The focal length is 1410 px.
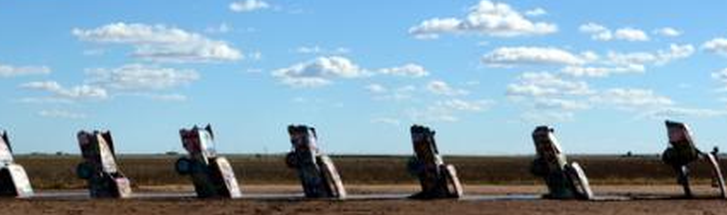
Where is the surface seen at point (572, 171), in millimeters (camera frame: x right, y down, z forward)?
(5853, 1791, 39645)

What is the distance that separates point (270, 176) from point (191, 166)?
35.6 metres

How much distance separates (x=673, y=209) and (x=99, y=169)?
17470 mm

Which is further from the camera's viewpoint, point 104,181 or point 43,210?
point 104,181

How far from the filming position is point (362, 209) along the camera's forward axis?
113ft

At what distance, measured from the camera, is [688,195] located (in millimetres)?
39305

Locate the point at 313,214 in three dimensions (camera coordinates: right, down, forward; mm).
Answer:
(-1158, 2450, 32443)

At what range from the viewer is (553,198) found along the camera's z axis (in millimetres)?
39274

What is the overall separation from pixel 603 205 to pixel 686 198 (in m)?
4.18

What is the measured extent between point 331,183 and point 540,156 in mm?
6046

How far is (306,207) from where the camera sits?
116ft

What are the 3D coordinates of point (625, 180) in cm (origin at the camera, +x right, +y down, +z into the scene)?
(1165, 322, 6300)

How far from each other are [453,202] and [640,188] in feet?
44.5

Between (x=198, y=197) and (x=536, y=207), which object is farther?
(x=198, y=197)

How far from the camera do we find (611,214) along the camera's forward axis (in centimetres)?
3181

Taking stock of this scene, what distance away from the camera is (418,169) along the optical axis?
1591 inches

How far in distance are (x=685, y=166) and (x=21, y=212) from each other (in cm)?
1852

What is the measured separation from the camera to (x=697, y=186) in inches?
1975

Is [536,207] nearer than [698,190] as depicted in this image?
Yes

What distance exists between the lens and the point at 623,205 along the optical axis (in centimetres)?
3535

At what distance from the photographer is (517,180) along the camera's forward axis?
215ft
